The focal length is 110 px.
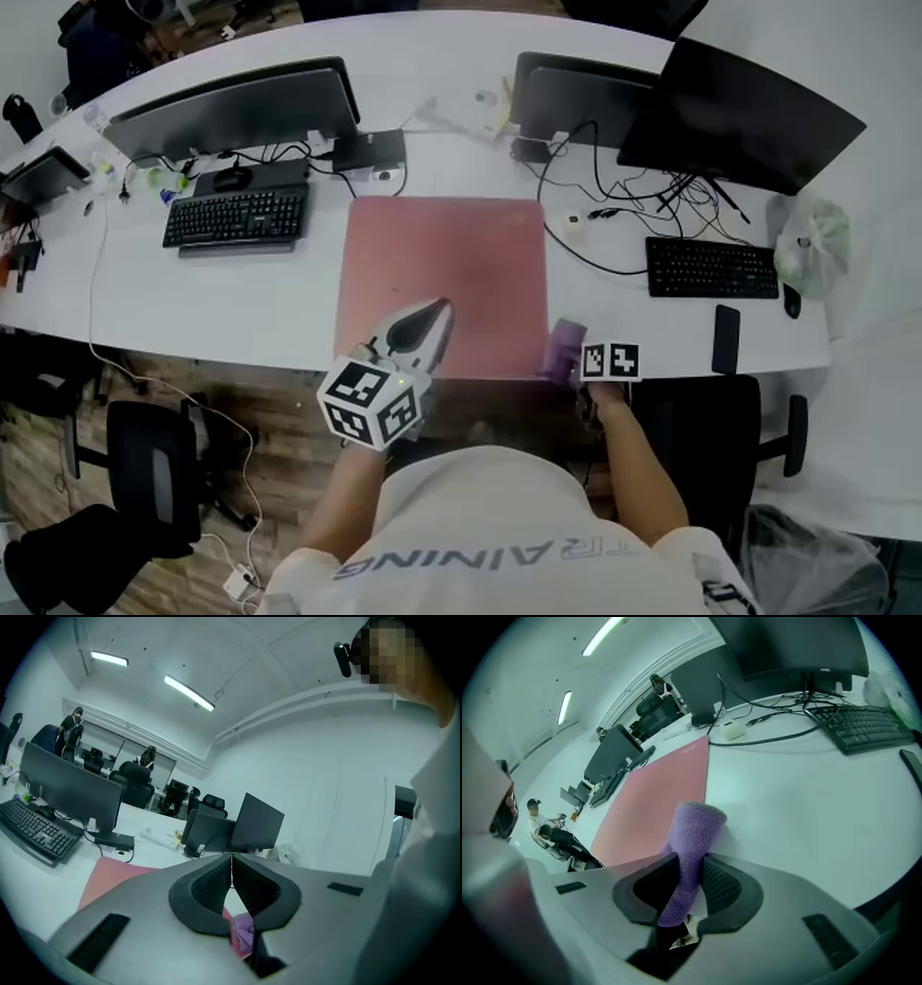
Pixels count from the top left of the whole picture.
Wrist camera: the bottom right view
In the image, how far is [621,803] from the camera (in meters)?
0.349

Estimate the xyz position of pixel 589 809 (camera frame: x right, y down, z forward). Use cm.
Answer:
(-87.2, 8.2, 74.3)

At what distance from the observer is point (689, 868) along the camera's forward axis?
92 millimetres

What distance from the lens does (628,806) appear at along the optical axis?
1.003 ft

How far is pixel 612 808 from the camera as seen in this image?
1.257ft

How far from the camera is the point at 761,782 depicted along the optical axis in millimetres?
139

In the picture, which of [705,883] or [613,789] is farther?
[613,789]

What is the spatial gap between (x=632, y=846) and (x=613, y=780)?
505 millimetres

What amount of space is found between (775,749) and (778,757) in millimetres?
26

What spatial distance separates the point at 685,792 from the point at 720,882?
0.164m

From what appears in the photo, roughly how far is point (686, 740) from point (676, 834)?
389 mm

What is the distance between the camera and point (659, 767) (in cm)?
35.2

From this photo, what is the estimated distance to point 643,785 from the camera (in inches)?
13.40

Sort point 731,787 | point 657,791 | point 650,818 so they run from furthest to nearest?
point 657,791
point 650,818
point 731,787

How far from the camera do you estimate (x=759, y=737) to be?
0.632 feet

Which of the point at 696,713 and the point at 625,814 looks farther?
the point at 696,713

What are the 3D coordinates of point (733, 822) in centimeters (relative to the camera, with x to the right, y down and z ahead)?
(5.5, 2.9, 13.1)
